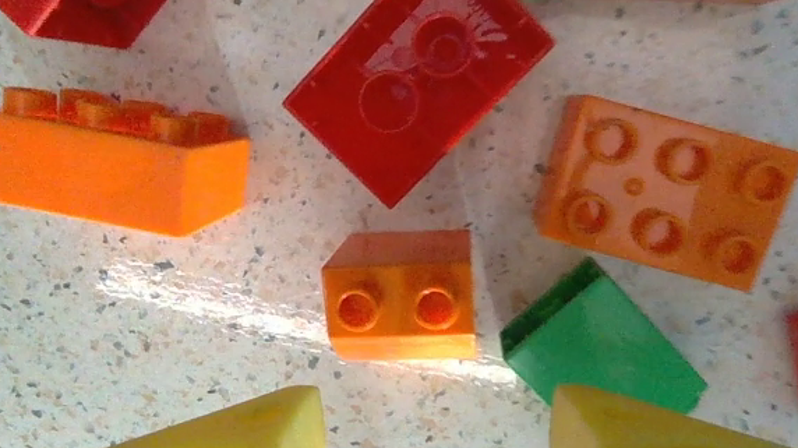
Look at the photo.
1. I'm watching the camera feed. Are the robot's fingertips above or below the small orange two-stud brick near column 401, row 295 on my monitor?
below
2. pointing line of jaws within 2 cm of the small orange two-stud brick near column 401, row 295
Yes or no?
yes
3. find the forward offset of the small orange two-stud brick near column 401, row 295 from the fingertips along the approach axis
0.025 m
